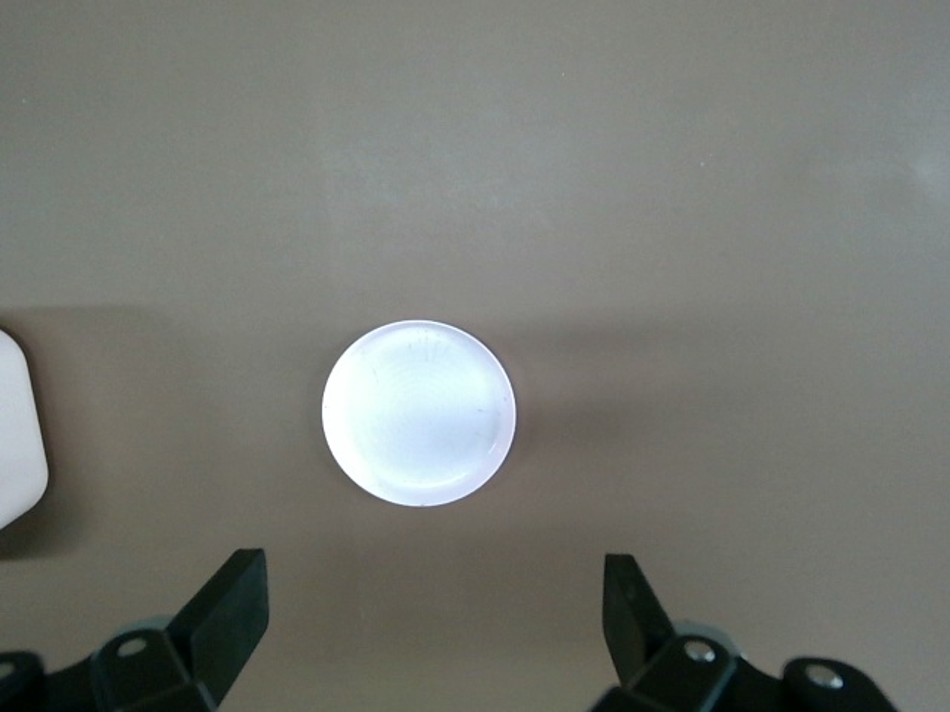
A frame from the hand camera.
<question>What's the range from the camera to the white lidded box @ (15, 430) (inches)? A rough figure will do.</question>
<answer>About 21 inches.</answer>
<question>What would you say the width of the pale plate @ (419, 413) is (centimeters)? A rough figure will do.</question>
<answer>About 19 centimeters.</answer>
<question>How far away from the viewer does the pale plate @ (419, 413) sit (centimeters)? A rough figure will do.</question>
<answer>About 57 centimeters.</answer>
